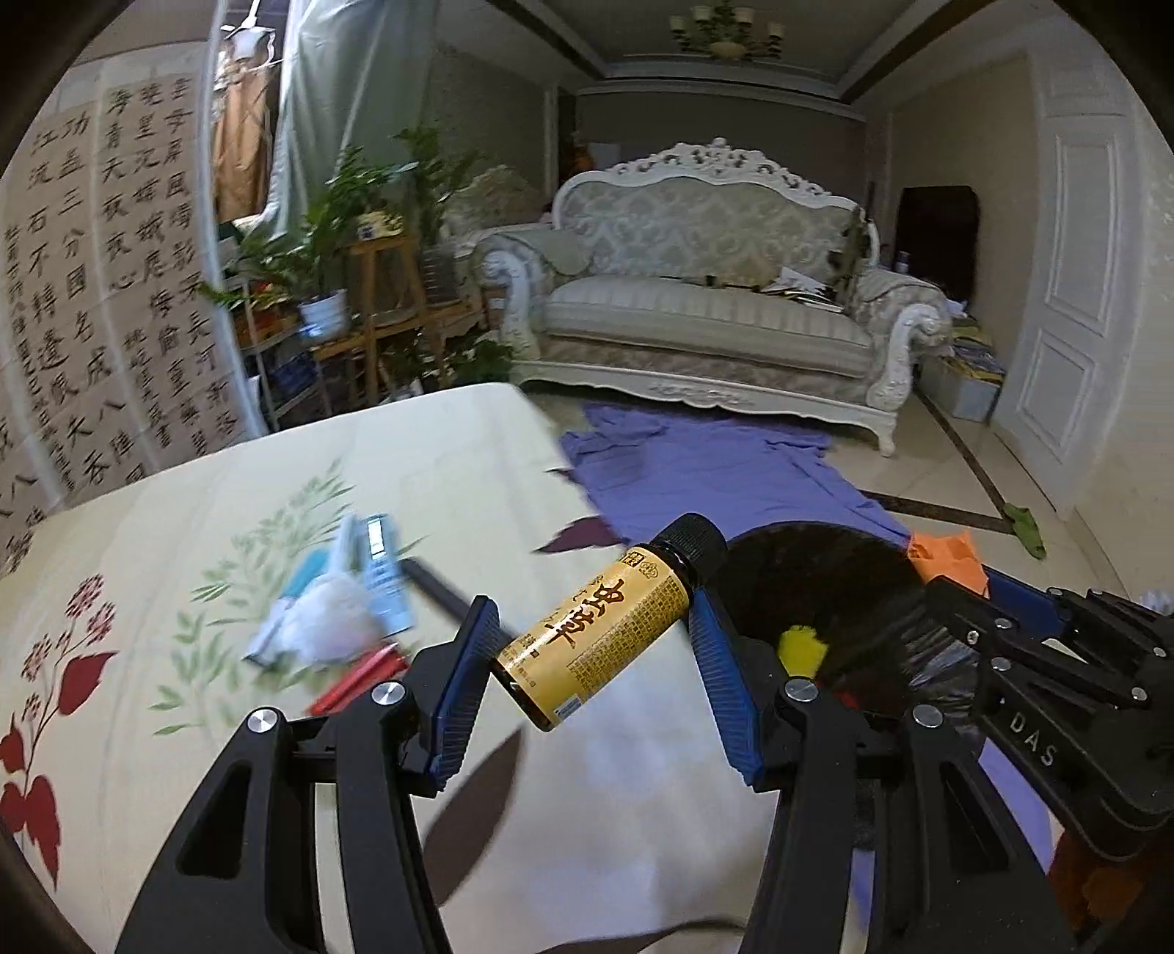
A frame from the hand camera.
Prompt: To pick up the yellow-labelled bottle at (577, 647), how wide is it across?
Options: 1 cm | 2 cm
Response: 2 cm

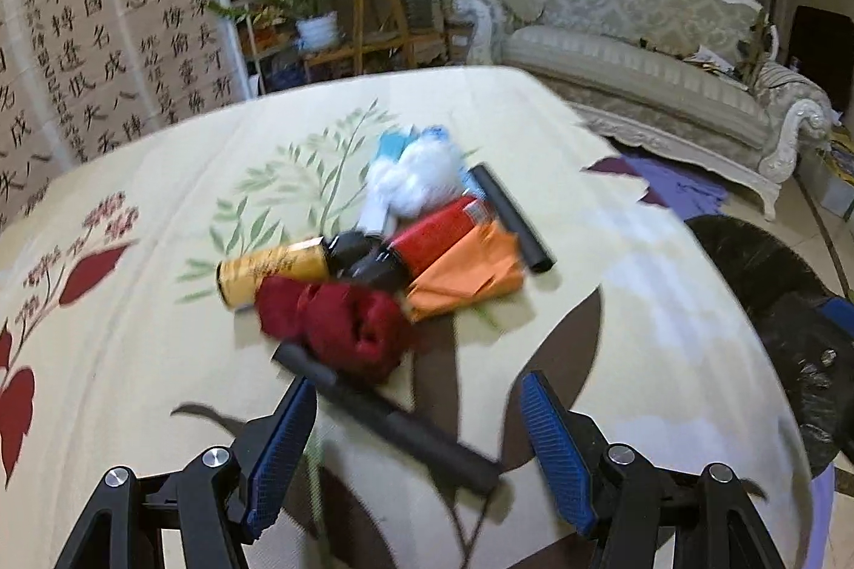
Prompt: To pick up the white tissue at (420, 183), how wide is it across?
Options: 2 cm | 9 cm | 5 cm | 1 cm
Response: 5 cm

